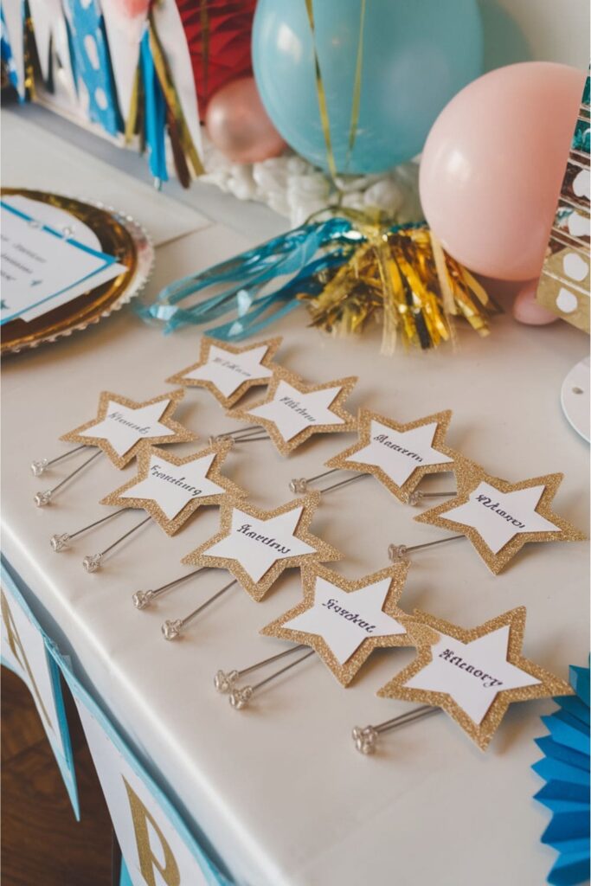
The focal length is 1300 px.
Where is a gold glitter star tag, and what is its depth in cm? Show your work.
Position in the image: (475, 673)
Endpoints: (377, 693), (563, 680)
Span in the image = √((563 − 377)² + (693 − 680)²) = 186 px
Actual span ≈ 8.5 cm
Depth = focal length × actual span ÷ span in the image = 1300 × 8.5 ÷ 186 = 59.4 cm
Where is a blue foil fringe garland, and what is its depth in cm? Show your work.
Position in the image: (254, 280)
Endpoints: (146, 319), (361, 234)
Span in the image = √((361 − 146)² + (319 − 234)²) = 231 px
Actual span ≈ 15.5 cm
Depth = focal length × actual span ÷ span in the image = 1300 × 15.5 ÷ 231 = 87.2 cm
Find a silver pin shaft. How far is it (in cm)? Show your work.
Position in the image: (234, 675)
Endpoints: (215, 686), (304, 644)
Span in the image = √((304 − 215)² + (686 − 644)²) = 98 px
Actual span ≈ 4.5 cm
Depth = focal length × actual span ÷ span in the image = 1300 × 4.5 ÷ 98 = 59.7 cm
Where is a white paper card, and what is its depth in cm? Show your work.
Position in the image: (472, 670)
Endpoints: (410, 677), (538, 679)
Span in the image = √((538 − 410)² + (679 − 677)²) = 128 px
Actual span ≈ 5.8 cm
Depth = focal length × actual span ÷ span in the image = 1300 × 5.8 ÷ 128 = 58.9 cm
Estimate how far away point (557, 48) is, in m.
0.873
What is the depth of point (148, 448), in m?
0.733
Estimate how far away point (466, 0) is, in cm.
83.1
